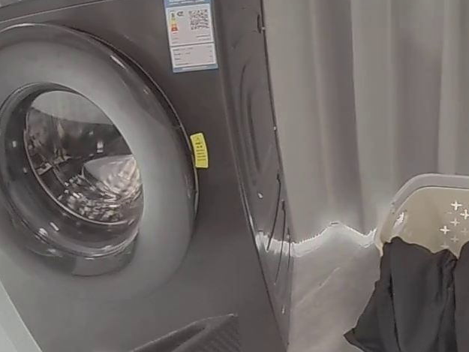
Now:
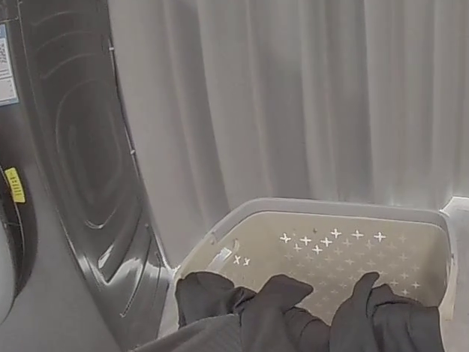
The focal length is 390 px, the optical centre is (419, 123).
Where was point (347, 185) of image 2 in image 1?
[467, 171]
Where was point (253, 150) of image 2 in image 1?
[384, 133]
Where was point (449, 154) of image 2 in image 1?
out of view
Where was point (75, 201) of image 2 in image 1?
[250, 170]
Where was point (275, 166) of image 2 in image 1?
[403, 150]
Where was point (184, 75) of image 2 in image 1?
[326, 58]
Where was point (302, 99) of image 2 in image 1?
[439, 87]
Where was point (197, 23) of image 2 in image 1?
[348, 9]
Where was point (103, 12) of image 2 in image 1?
out of view
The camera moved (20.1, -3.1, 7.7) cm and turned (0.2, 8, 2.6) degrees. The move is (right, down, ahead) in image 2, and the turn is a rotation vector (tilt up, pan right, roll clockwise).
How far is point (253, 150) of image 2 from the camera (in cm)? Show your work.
Same point in image 1: (384, 133)
Lens distortion: too large to triangulate
Estimated depth: about 101.4 cm
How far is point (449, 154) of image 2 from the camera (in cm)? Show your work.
Same point in image 1: out of view, so can't triangulate
Estimated depth: about 122.4 cm
